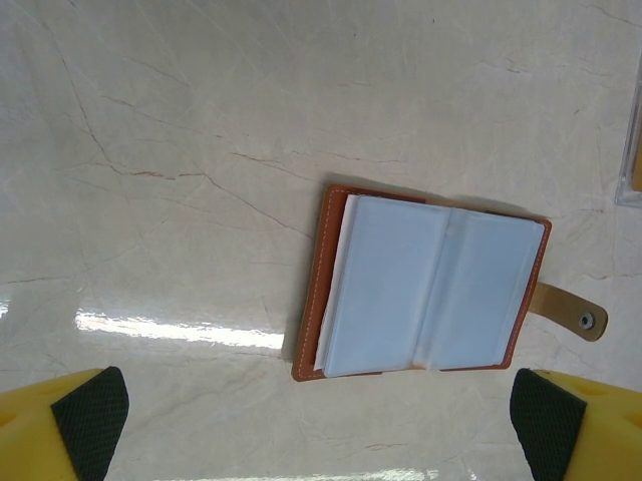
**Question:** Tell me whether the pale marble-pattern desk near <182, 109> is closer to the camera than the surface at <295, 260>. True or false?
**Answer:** True

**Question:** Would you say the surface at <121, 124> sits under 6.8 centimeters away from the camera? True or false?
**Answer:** False

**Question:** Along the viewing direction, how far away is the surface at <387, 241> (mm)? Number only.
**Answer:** 201

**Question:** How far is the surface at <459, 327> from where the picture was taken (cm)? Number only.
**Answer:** 23.5

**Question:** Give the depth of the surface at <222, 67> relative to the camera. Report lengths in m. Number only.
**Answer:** 0.163

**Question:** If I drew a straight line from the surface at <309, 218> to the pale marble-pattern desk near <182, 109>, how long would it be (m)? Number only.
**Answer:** 0.075

